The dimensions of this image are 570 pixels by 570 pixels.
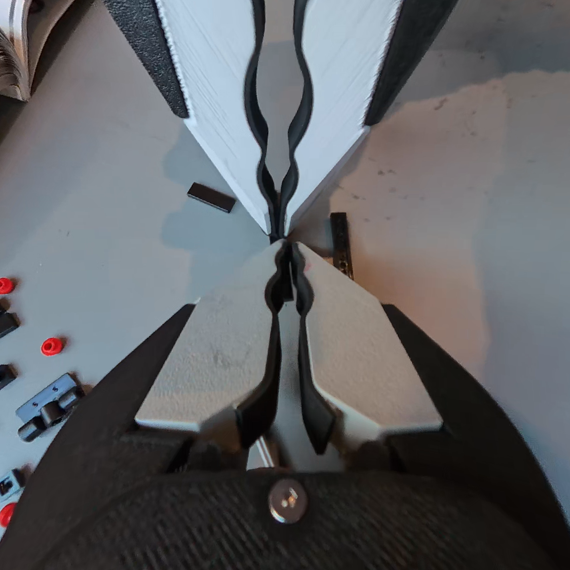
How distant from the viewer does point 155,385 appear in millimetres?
73

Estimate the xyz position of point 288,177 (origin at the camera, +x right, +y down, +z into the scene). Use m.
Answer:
(0.001, -0.044, 0.130)

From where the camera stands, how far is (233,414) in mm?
68

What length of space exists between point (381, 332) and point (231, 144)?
7.9 cm

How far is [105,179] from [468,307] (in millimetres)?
199

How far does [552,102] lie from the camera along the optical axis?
0.197m

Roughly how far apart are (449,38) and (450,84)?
1.54 inches

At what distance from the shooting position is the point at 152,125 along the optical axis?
0.593ft

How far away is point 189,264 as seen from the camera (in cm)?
16.1

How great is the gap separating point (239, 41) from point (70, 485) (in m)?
0.106

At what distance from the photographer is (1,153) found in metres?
0.172

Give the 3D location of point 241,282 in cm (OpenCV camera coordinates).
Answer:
(-1.4, -0.1, 10.5)

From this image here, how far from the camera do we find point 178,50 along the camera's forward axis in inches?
3.44

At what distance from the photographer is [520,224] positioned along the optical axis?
173 mm

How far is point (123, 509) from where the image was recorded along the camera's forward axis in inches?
1.98

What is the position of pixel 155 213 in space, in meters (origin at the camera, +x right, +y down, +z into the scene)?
(-0.067, -0.037, 0.167)

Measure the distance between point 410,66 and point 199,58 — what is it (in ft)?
0.194

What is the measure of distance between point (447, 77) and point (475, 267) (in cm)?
12.7
